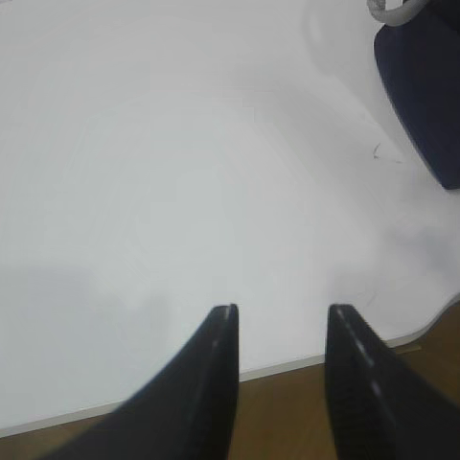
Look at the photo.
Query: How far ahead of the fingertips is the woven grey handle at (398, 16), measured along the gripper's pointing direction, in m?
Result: The woven grey handle at (398, 16) is 0.309 meters ahead.
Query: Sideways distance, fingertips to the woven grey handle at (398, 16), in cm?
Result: Roughly 9.5 centimeters to the right for the woven grey handle at (398, 16).
